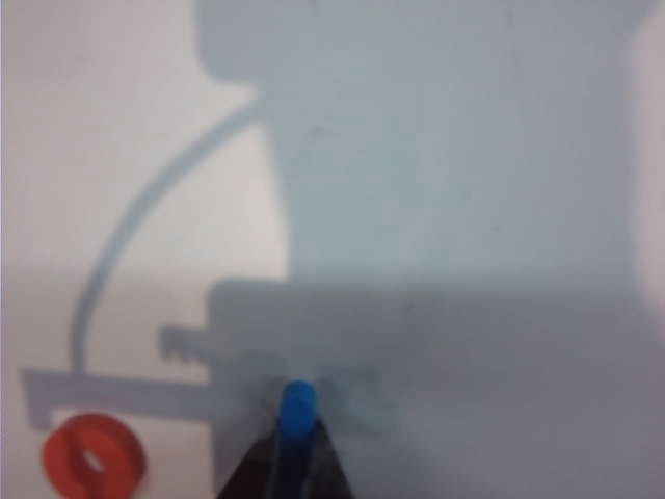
Q1. What's the distance from my viewpoint to the surface at (580,138)? [mm]
A1. 90 mm

Q2. How far is the surface at (441,325) from where the picture was taken? [mm]
A2. 103 mm

Q3. The surface at (228,111) is less than 47 mm from camera, true?
A3. No

